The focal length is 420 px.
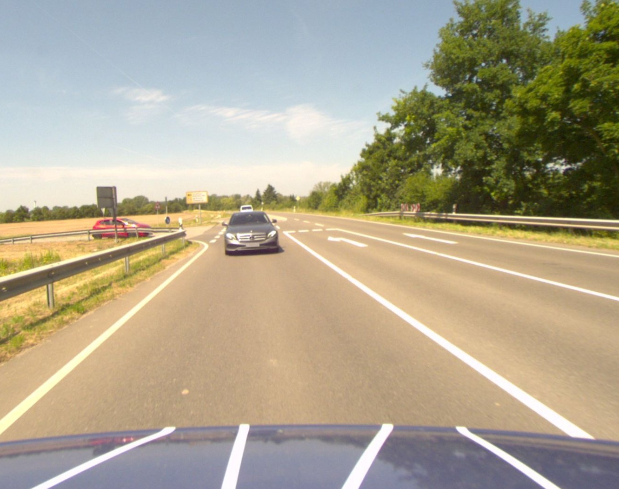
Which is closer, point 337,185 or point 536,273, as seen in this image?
point 536,273

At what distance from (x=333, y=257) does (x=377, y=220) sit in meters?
20.4

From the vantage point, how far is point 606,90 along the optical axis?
1398 centimetres

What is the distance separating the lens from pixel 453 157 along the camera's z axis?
22.7m

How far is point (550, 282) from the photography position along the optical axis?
9.18 meters

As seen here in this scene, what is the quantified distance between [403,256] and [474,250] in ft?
9.28

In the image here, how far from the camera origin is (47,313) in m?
6.26

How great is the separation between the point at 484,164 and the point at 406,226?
560cm

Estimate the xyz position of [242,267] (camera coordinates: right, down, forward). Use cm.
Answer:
(-202, 65, 1202)

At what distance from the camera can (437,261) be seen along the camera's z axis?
12.1 meters

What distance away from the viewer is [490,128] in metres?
22.3

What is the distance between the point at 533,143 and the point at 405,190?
798 inches

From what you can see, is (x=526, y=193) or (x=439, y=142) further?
(x=439, y=142)

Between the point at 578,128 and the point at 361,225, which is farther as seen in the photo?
the point at 361,225

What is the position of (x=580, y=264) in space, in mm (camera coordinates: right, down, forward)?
(6384, 414, 11487)

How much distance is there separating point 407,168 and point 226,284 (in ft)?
117

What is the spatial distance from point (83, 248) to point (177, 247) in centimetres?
921

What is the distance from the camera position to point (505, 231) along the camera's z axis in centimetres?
1972

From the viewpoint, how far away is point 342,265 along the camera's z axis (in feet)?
39.0

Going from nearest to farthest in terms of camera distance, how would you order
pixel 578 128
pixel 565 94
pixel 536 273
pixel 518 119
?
pixel 536 273 → pixel 565 94 → pixel 578 128 → pixel 518 119

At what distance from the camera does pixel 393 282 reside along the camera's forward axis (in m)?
9.36

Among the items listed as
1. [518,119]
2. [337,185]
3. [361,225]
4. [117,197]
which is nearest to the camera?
[518,119]

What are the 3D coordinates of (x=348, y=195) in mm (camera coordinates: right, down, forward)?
(4654, -6738, 58678)
